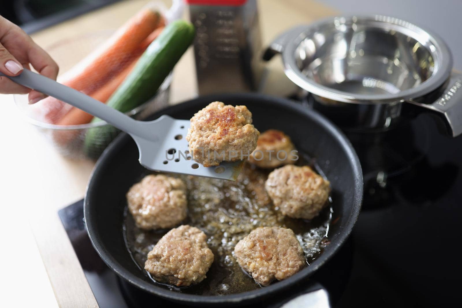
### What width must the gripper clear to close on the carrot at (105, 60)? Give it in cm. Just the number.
3.4

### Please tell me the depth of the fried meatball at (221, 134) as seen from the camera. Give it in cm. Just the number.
48.1

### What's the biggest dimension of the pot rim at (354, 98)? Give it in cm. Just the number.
17.9

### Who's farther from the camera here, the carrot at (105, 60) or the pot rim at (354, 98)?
carrot

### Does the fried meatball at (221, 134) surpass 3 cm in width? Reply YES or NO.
YES

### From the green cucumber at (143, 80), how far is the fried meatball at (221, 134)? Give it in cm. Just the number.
16.5

